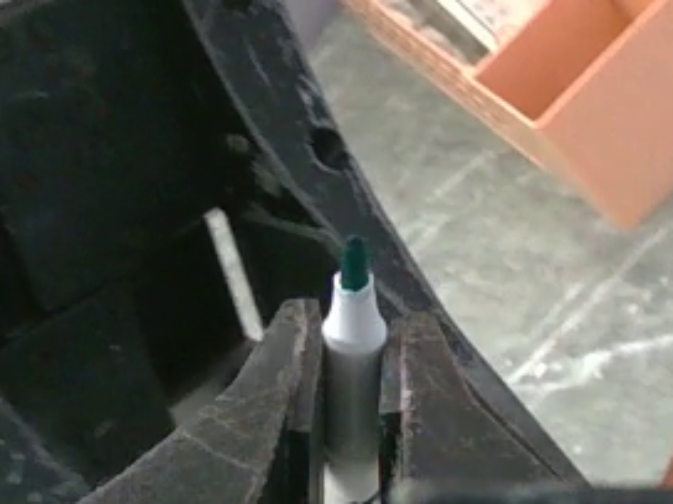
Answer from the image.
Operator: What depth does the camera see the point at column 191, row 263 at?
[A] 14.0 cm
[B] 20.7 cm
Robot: B
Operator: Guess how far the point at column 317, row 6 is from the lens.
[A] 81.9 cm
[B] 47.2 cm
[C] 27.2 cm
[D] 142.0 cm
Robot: A
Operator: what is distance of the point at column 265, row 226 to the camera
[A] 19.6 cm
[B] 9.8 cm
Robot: A
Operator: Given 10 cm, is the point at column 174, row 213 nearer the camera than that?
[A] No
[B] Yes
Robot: A
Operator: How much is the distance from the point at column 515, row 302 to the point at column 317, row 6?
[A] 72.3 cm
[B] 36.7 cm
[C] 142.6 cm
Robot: B
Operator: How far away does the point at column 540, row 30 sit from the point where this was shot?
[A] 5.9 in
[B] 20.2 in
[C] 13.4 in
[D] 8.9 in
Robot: B
